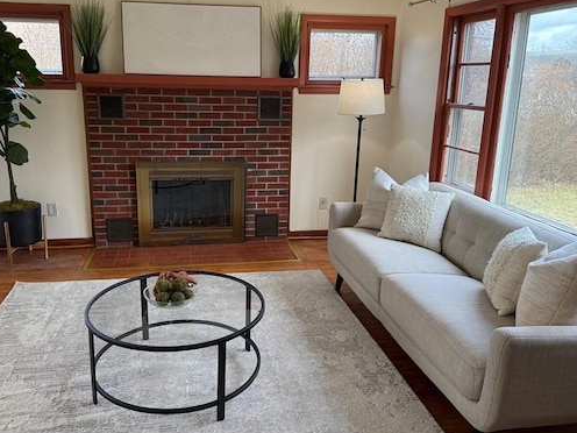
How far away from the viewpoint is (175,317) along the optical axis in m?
2.94

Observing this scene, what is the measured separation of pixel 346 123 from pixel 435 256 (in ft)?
6.62

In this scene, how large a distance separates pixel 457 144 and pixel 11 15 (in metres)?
3.85

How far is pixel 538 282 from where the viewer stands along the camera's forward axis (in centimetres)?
210

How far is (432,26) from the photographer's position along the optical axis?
4148mm

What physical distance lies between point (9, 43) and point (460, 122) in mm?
3523

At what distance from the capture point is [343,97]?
3982 mm

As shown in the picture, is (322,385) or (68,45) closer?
(322,385)

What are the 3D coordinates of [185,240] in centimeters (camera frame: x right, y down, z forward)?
(-99, 23, 460)

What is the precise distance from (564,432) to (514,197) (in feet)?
5.29

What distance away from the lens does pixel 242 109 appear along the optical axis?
14.6 ft

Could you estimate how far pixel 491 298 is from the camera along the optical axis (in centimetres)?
245

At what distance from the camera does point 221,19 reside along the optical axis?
4148 mm

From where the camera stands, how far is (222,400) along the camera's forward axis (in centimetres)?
217

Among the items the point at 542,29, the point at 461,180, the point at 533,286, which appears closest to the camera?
the point at 533,286

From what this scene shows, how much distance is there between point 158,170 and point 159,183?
0.13m

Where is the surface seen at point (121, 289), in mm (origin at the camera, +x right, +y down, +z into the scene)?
(-965, 420, 2767)

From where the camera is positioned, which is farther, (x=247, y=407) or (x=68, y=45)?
(x=68, y=45)

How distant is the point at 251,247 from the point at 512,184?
90.0 inches

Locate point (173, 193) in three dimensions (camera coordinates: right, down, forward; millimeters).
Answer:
(-1084, -214, 4535)

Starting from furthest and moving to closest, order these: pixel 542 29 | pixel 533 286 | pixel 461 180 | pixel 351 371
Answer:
1. pixel 461 180
2. pixel 542 29
3. pixel 351 371
4. pixel 533 286

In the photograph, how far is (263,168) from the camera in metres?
4.65
